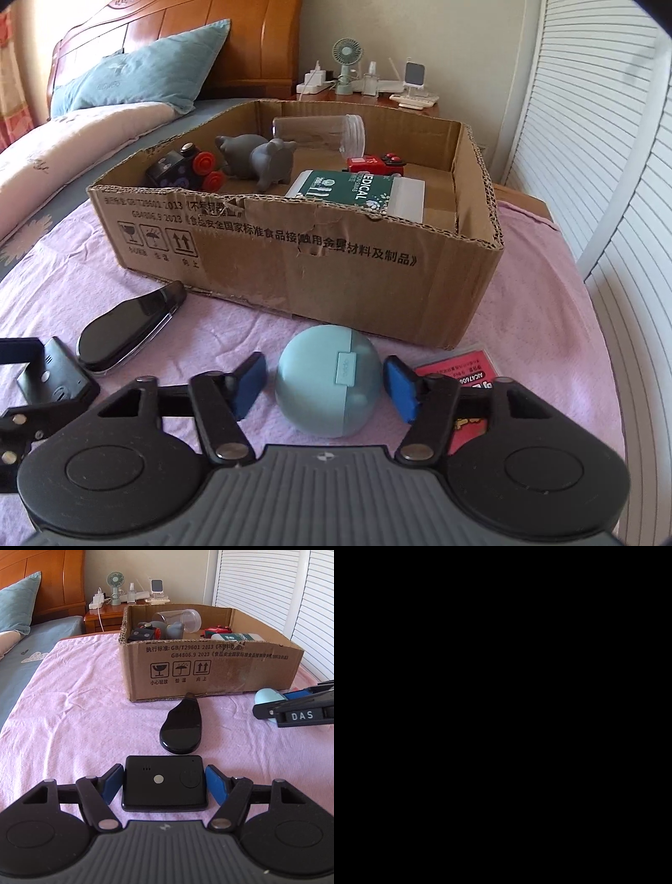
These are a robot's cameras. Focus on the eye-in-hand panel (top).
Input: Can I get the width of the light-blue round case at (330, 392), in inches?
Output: Around 2 in across.
